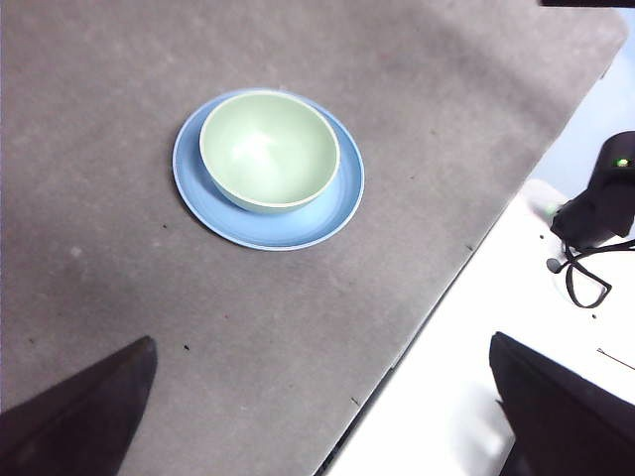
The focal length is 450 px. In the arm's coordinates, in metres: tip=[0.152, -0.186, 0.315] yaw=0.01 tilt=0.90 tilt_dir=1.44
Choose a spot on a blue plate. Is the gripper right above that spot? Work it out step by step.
Blue plate: at (305, 227)
Spot straight below the gripper: (265, 452)
Gap right in the image ≈ 0.025 m
Gap up in the image ≈ 0.210 m
Image right, in the arm's axes = (cos(yaw), sin(yaw)) = (cos(0.01), sin(0.01)) = (1.000, 0.010)
Image up, in the arm's axes = (-sin(yaw), cos(yaw)) = (-0.010, 1.000)
Move = gap right · image right + gap up · image up = 0.025 · (1.000, 0.010) + 0.210 · (-0.010, 1.000) = (0.023, 0.210) m
Target = tip + move = (0.152, -0.186) + (0.023, 0.210) = (0.175, 0.024) m
Distance to move = √(0.023² + 0.210²) = 0.211 m
Lined up (within 0.02 m)? 0.211 ≥ 0.02, so no
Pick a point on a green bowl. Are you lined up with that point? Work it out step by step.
Green bowl: at (270, 149)
Spot straight below the gripper: (265, 452)
Gap right in the image ≈ -0.017 m
Gap up in the image ≈ 0.300 m
Image right, in the arm's axes = (cos(yaw), sin(yaw)) = (cos(0.01), sin(0.01)) = (1.000, 0.010)
Image up, in the arm's axes = (-sin(yaw), cos(yaw)) = (-0.010, 1.000)
Move = gap right · image right + gap up · image up = -0.017 · (1.000, 0.010) + 0.300 · (-0.010, 1.000) = (-0.020, 0.300) m
Target = tip + move = (0.152, -0.186) + (-0.020, 0.300) = (0.132, 0.114) m
Distance to move = √((-0.020)² + 0.300²) = 0.301 m
Lined up (within 0.02 m)? 0.301 ≥ 0.02, so no
